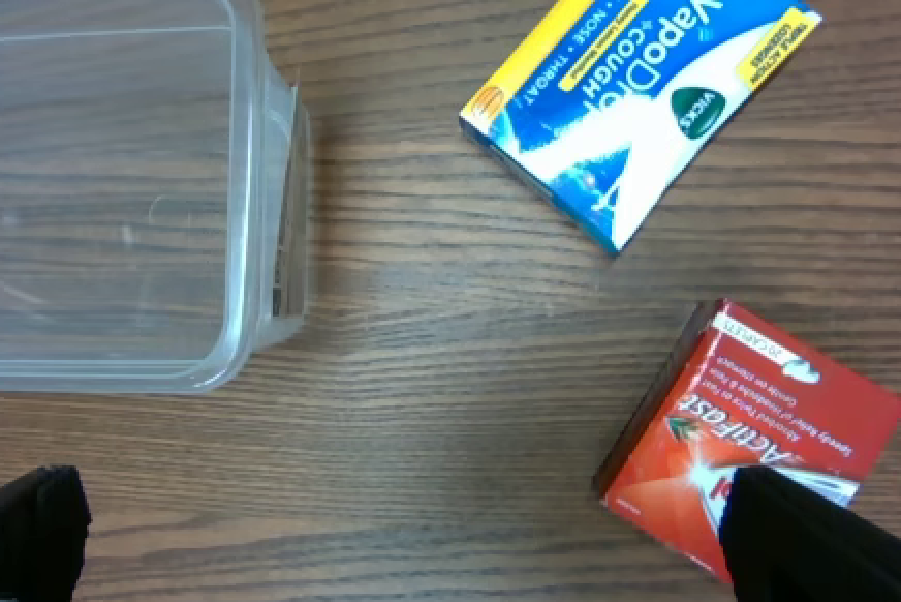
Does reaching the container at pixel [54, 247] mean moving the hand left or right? left
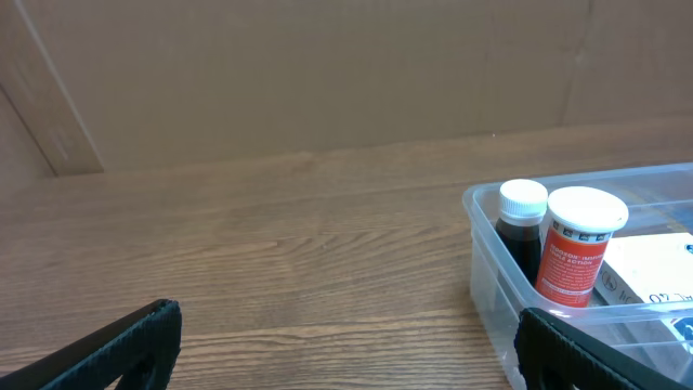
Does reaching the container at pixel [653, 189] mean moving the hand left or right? right
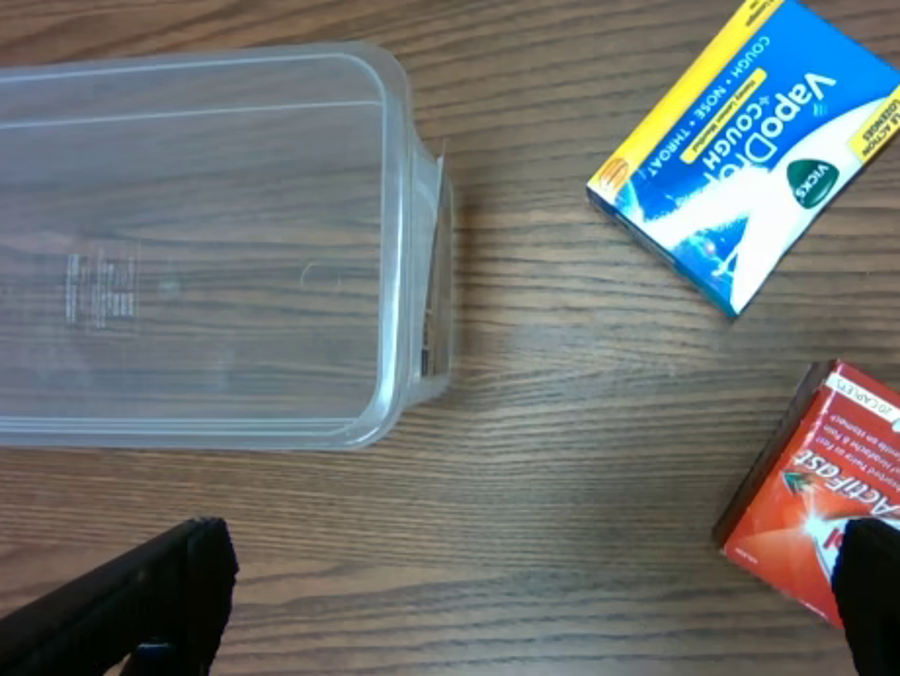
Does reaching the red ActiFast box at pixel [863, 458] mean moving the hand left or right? right
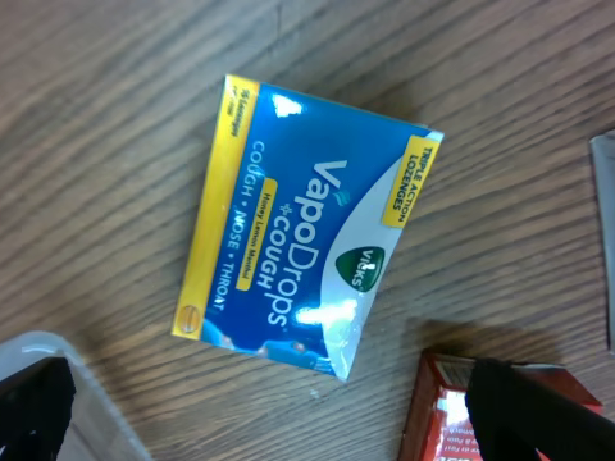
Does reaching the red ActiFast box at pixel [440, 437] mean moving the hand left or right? right
